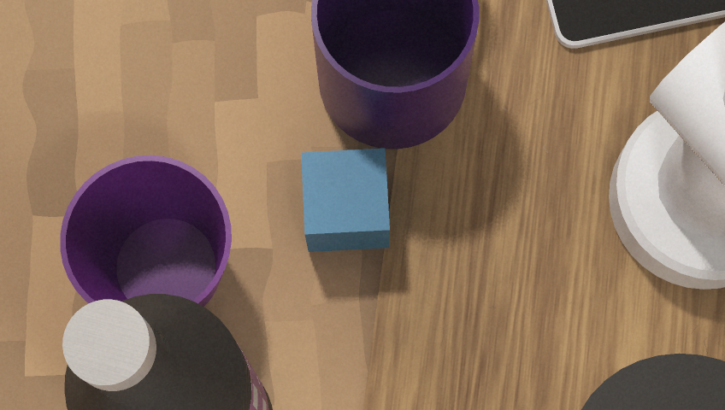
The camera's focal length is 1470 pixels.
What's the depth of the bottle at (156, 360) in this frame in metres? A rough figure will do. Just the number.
0.53
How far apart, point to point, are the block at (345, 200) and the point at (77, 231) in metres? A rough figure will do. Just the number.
0.14
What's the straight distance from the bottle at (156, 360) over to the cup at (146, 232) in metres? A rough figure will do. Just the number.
0.30
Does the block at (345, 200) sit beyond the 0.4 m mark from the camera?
Yes.
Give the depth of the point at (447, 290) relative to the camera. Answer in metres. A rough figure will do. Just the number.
0.81
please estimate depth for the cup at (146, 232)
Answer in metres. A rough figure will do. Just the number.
0.82
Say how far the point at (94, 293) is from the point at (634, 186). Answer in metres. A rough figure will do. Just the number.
0.29
